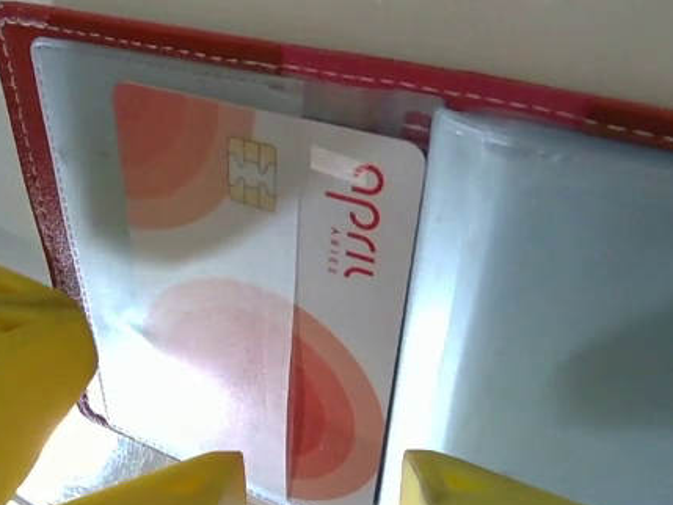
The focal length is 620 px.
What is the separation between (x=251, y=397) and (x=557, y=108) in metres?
0.079

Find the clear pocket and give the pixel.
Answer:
(601, 325)

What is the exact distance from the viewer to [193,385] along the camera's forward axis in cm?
13.0

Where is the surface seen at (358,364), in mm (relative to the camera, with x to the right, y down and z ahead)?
(4, 19, 107)

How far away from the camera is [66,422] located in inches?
7.11

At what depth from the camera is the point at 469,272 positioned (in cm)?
8.7

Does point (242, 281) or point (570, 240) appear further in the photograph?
point (242, 281)

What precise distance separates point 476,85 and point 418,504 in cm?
5.5

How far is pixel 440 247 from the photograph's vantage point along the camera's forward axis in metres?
0.088

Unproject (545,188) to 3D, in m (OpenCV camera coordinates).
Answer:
(0.026, -0.008, 0.077)

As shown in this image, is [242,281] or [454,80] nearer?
[454,80]

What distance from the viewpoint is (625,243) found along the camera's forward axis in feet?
0.249

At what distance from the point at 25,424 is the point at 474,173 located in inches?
3.23

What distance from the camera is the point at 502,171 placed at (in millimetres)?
78

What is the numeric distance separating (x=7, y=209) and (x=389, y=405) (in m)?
0.103

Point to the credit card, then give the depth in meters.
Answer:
(272, 309), 0.110 meters

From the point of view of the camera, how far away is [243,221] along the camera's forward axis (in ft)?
0.338

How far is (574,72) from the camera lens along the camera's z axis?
0.256ft
